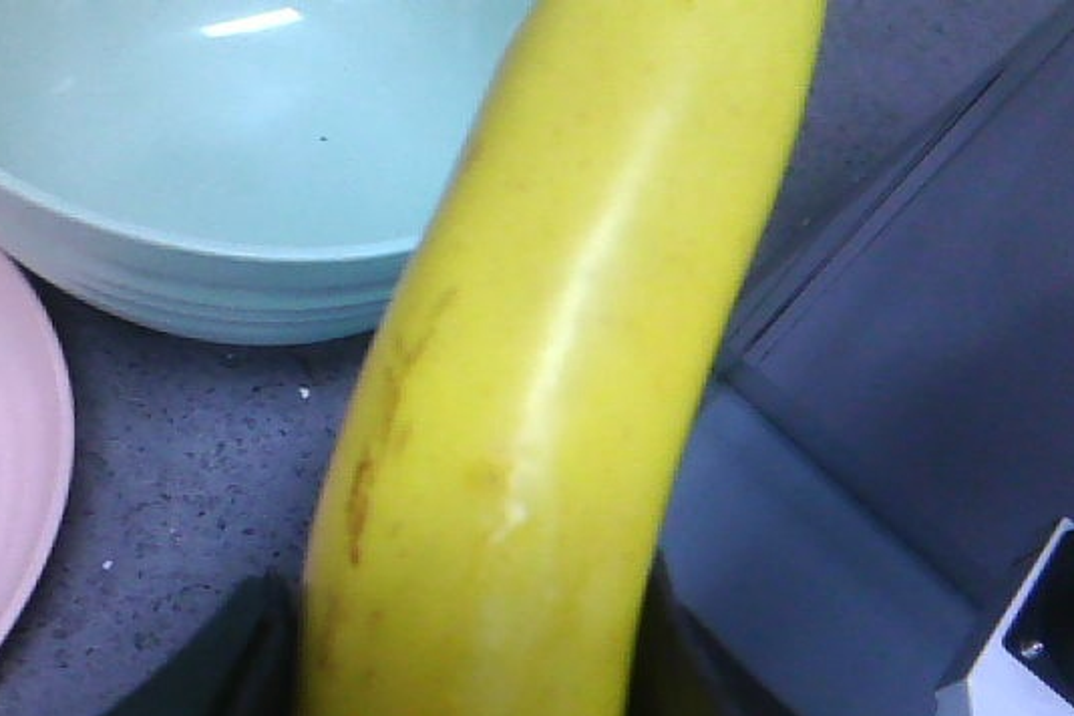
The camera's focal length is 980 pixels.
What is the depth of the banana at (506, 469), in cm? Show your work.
Real size ≈ 3.7 cm
Endpoints: (342, 429), (665, 508)
Size in pixels = √((665 - 342)² + (508 - 429)²) = 333 px
Distance = focal length × real size / size in pixels = 980 × 3.7 / 333 = 10.9 cm
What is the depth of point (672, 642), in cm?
10.6
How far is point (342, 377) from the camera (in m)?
0.301
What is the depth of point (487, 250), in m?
0.107
